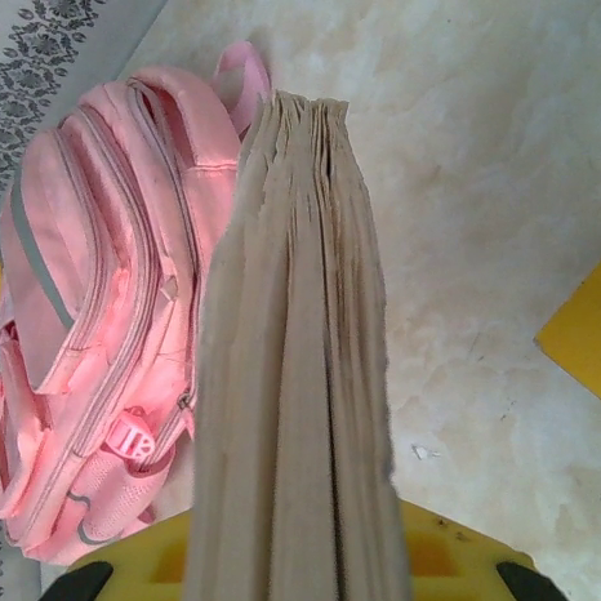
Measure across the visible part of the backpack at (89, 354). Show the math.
Actual size ≈ 45.0 cm
Opposite edges: (45, 559), (153, 67)
Size in the image = √((153 - 45)² + (559 - 67)²) = 504 px
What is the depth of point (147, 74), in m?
0.396
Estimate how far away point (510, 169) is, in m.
0.254
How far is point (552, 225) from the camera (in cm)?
23.7
